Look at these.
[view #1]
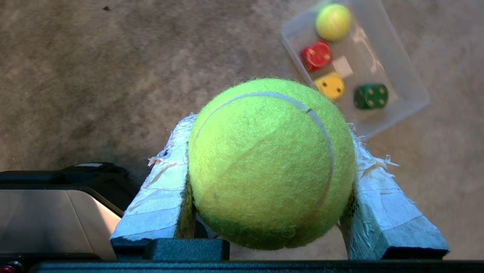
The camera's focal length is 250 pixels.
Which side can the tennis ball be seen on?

right

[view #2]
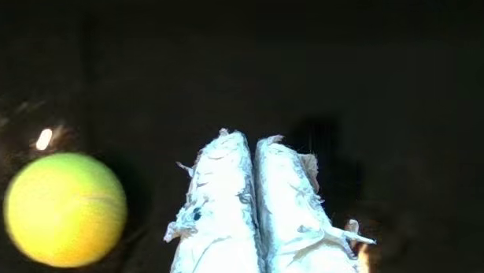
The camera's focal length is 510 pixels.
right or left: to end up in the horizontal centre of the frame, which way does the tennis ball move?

right

